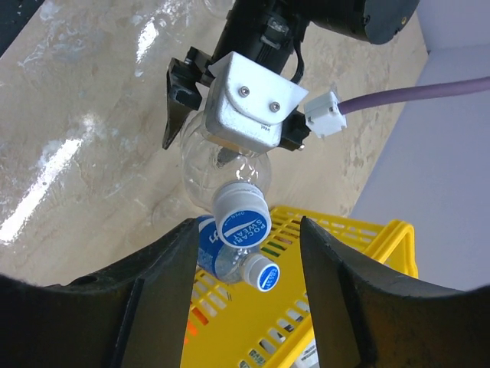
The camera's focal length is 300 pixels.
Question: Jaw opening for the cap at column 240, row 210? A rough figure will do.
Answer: 3 cm

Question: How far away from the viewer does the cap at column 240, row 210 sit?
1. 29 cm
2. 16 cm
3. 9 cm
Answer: 2

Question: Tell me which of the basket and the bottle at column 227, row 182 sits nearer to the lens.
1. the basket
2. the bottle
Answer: 2

